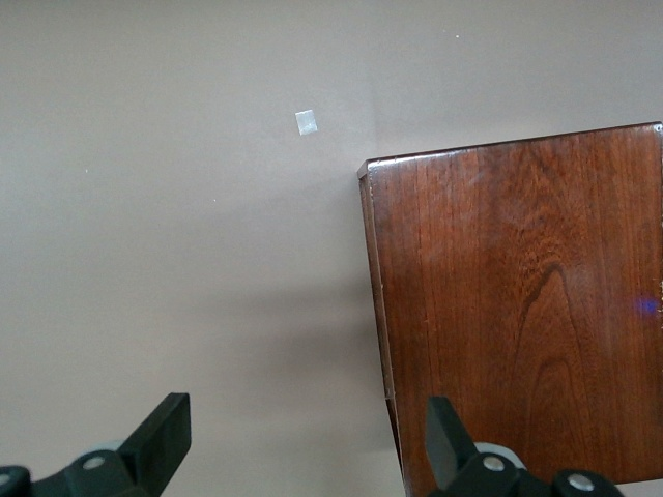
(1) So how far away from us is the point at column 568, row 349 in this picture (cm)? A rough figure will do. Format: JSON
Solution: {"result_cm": 37}
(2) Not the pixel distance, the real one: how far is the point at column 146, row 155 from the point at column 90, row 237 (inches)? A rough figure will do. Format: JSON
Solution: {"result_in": 6}
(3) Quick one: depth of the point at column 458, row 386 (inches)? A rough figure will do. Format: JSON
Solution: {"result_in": 15}
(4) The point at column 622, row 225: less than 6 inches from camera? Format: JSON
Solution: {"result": false}
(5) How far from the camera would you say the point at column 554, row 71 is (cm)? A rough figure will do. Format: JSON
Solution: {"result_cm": 53}
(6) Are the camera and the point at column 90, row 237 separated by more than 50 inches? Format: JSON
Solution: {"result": false}
